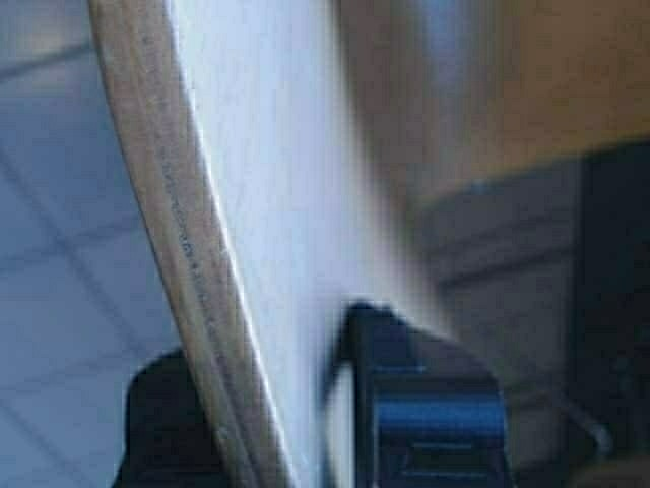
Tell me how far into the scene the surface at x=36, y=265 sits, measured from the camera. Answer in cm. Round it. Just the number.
101
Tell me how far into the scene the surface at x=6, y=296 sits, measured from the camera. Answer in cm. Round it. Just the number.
105
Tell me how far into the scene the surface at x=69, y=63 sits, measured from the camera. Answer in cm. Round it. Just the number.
82
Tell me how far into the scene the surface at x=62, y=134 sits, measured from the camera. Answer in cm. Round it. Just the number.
88
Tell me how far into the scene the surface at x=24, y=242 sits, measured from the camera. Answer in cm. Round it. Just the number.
98
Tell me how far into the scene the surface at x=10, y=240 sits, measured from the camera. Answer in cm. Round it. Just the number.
98
